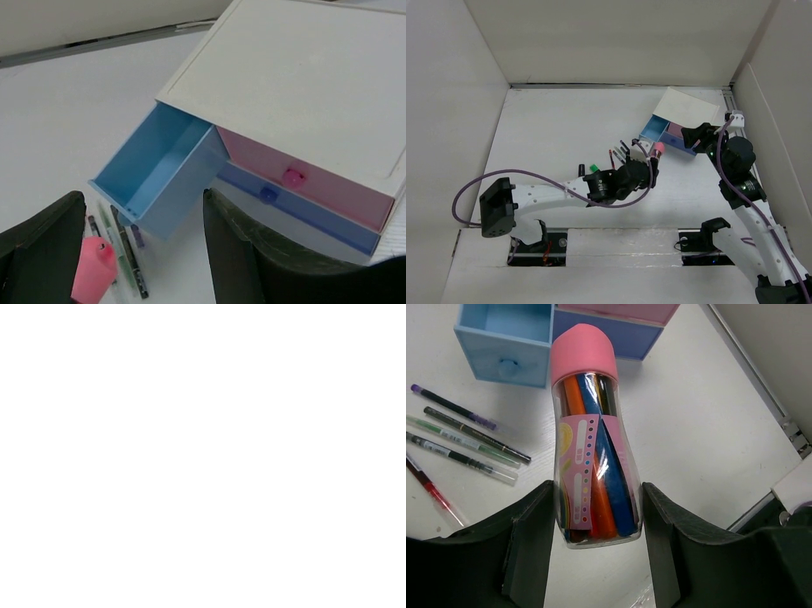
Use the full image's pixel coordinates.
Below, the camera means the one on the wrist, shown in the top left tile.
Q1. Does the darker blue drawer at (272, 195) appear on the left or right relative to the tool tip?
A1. right

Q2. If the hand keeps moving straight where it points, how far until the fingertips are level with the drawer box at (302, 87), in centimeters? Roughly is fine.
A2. 15 centimeters

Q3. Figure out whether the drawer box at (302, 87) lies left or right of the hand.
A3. right

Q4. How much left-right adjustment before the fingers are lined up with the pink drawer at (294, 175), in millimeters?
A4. right: 123 millimeters

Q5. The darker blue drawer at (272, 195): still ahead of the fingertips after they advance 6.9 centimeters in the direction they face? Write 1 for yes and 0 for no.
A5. 1

